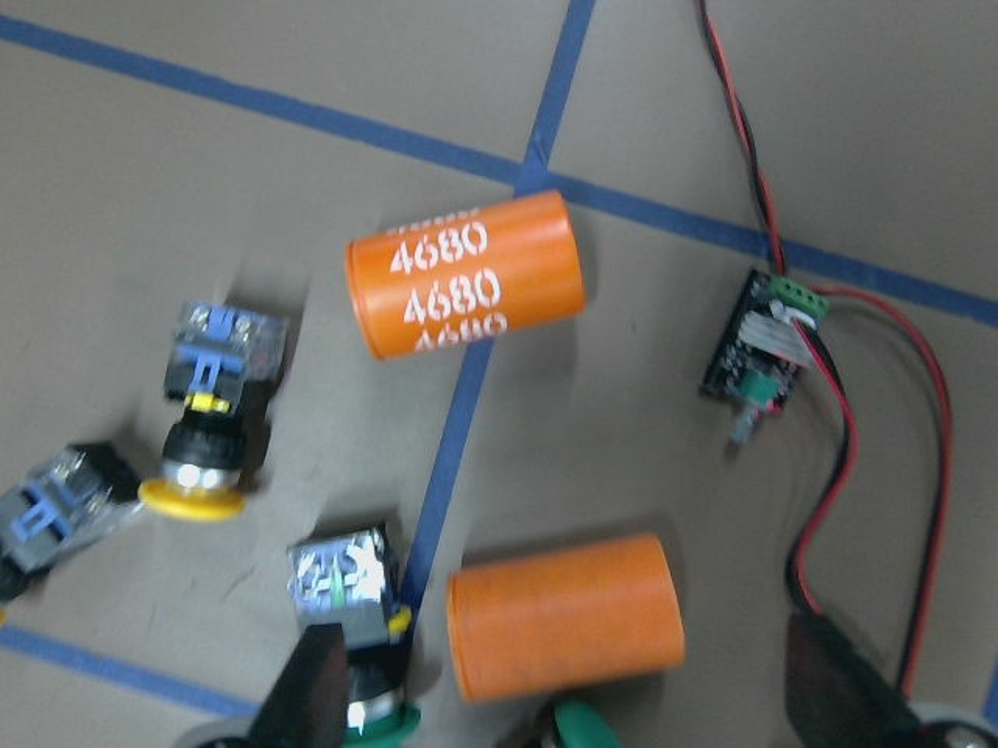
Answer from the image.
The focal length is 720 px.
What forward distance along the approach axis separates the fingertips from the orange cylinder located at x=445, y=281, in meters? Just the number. 0.10
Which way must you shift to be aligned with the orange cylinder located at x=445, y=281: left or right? left
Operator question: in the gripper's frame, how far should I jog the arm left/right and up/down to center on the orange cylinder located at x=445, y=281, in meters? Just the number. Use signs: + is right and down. [-0.03, -0.08]
